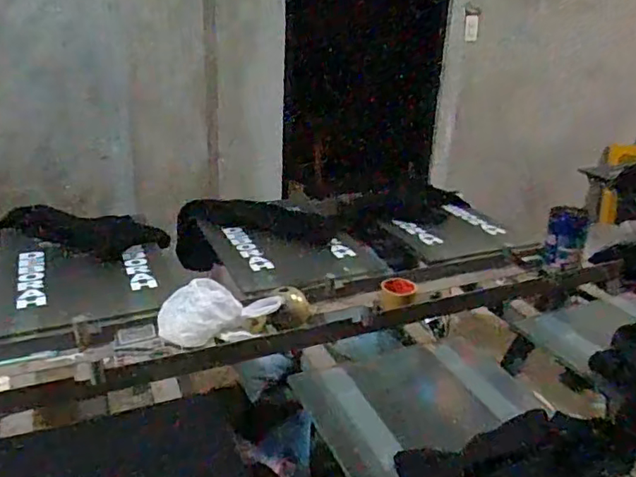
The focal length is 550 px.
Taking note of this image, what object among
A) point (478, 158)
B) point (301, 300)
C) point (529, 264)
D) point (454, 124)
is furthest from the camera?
point (454, 124)

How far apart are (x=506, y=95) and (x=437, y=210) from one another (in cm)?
47.7

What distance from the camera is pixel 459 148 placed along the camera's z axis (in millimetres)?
2021

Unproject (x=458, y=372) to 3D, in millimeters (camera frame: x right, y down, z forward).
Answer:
(300, 285, 1176)

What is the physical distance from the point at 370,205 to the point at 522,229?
0.448 metres

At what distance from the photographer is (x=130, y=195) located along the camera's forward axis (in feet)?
7.819

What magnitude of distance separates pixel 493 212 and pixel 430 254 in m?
0.237

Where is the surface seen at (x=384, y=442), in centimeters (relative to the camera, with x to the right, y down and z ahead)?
(11.0, 33.8, 91.5)

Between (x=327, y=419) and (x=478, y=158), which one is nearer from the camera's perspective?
(x=327, y=419)

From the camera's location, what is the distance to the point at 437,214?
5.872ft

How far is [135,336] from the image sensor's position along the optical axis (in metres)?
1.116

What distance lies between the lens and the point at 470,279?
1542mm

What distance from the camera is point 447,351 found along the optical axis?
4.026 feet

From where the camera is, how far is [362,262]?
5.341 ft

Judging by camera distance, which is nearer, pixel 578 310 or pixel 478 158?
pixel 578 310

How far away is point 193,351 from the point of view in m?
1.094

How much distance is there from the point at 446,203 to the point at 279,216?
56.2 cm

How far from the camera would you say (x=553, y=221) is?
4.952ft

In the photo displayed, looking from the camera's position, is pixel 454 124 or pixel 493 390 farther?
pixel 454 124

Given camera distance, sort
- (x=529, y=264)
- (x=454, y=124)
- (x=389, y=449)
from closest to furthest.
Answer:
(x=389, y=449)
(x=529, y=264)
(x=454, y=124)

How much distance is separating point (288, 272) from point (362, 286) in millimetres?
373

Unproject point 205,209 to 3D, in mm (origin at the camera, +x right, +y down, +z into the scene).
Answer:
(-364, -95, 1789)

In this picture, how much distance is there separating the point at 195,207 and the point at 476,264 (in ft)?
2.996
